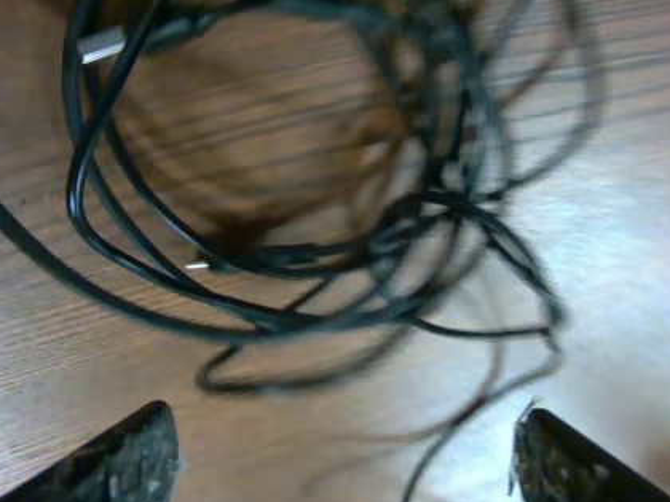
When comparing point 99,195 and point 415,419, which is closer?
point 99,195

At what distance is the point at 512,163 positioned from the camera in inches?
7.46

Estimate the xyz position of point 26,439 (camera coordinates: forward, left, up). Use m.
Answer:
(0.182, 0.106, -0.065)

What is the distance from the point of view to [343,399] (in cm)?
21.5

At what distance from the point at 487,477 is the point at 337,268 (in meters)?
0.157

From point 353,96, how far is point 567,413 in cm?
20.1

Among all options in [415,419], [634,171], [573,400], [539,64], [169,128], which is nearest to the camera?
[169,128]

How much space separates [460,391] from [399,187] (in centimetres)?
10.6

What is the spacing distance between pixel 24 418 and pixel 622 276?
0.246m

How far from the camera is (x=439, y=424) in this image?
237mm

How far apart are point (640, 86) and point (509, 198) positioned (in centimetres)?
6.6

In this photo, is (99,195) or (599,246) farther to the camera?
(599,246)

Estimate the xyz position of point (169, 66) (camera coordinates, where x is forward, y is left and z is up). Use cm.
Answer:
(14.6, 4.6, 5.2)

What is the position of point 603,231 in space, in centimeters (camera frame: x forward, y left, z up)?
(21.6, -11.5, 0.8)

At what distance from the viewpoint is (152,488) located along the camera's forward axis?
0.274ft

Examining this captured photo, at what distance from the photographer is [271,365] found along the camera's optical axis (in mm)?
197

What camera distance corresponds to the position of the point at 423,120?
0.567 ft

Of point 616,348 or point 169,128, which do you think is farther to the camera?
point 616,348

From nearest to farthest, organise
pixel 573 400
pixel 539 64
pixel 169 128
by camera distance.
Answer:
pixel 169 128 → pixel 539 64 → pixel 573 400

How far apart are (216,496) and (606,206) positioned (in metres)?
0.203

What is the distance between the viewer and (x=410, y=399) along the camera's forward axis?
22.6 cm

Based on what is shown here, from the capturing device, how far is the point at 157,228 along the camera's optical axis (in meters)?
0.164

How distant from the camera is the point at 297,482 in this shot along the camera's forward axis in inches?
8.94
